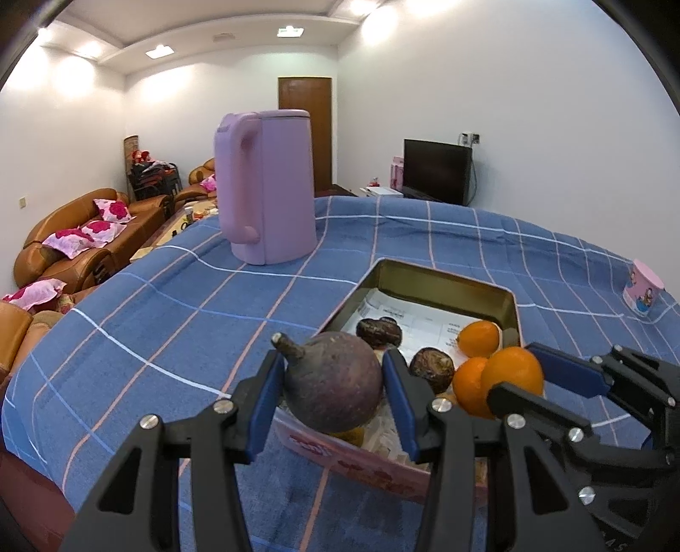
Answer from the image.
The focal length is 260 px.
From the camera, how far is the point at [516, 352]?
102 mm, roughly.
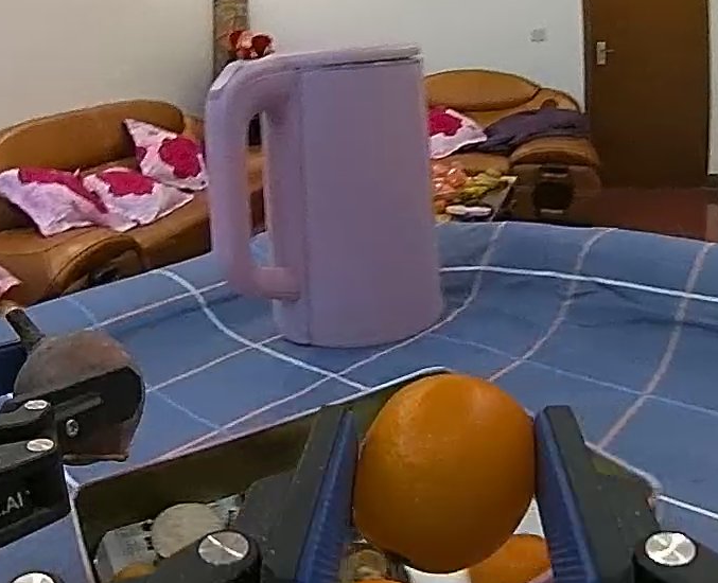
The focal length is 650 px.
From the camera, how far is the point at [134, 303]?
516 mm, roughly.
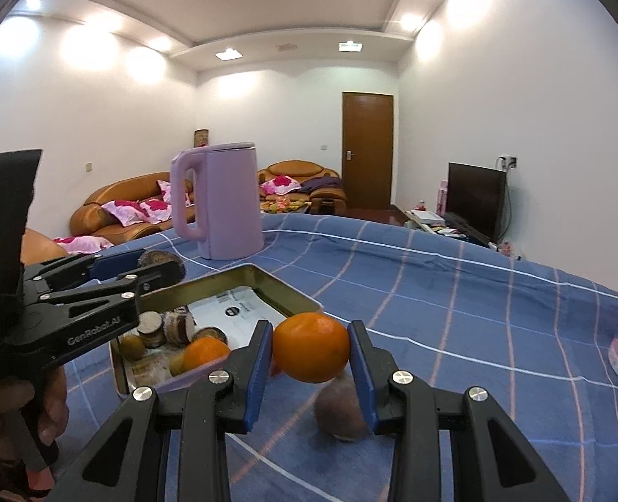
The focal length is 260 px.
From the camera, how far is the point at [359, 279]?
392 mm, roughly.
